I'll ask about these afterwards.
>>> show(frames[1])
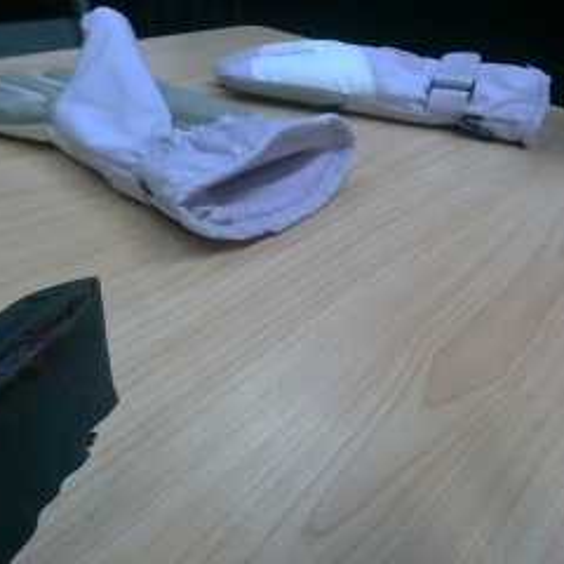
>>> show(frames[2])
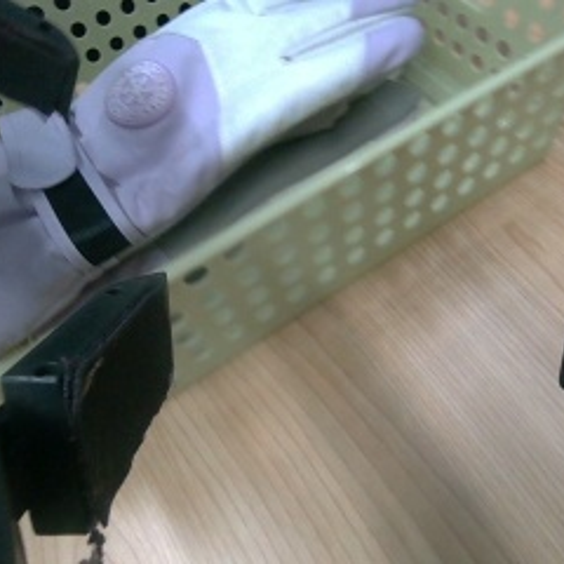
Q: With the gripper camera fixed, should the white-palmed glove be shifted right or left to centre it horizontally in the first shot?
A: left
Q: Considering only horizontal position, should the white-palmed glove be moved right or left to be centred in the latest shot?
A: right
